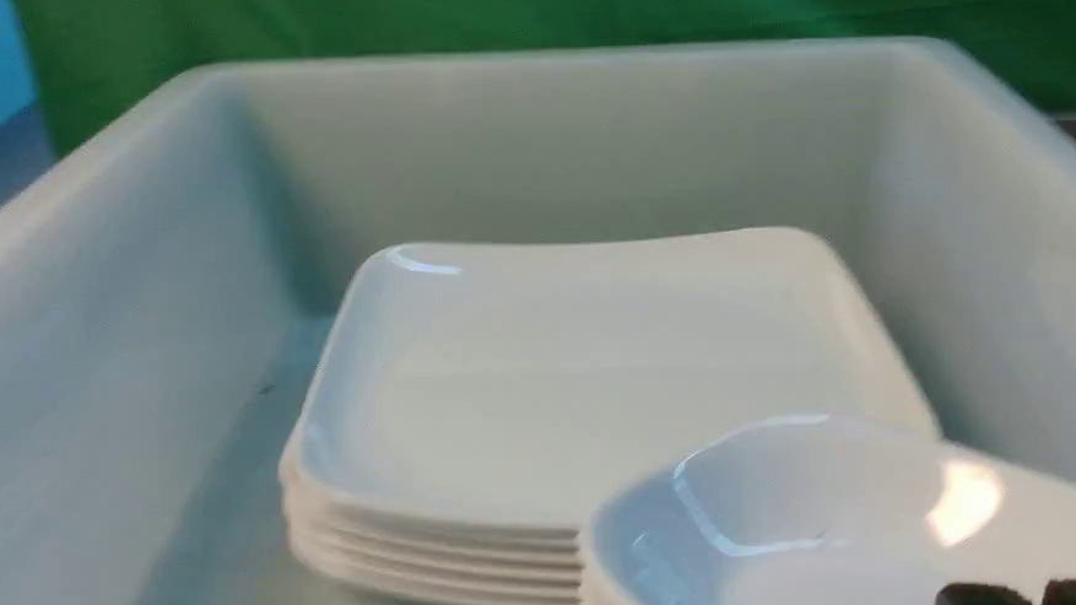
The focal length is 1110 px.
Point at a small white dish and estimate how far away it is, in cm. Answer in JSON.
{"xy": [783, 550], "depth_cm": 29.4}
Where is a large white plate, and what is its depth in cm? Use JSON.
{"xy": [538, 366], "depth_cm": 47.6}
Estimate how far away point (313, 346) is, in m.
0.597
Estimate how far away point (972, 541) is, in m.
0.290
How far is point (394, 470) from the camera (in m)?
0.407
